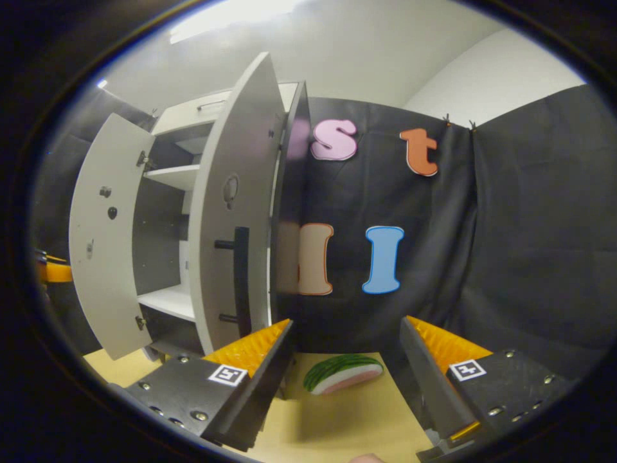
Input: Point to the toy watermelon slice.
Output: [343, 373]
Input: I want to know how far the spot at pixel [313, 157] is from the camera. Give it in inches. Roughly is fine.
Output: 32
